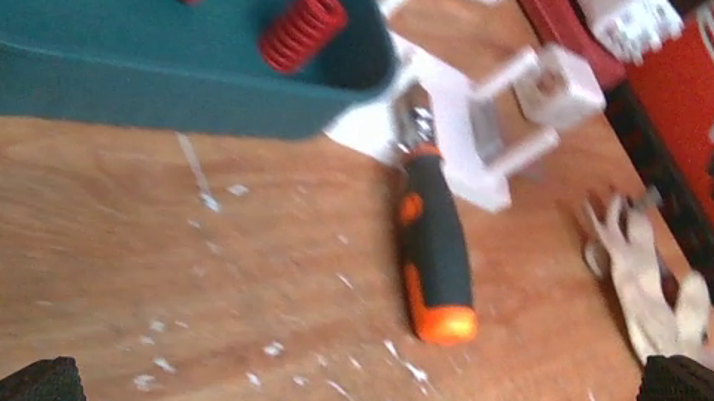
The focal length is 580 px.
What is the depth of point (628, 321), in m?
0.456
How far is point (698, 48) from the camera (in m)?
0.696
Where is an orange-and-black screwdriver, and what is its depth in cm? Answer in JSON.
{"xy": [435, 259], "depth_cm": 32.7}
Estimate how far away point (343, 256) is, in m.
0.328
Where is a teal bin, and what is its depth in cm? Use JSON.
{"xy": [12, 58], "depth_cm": 20.6}
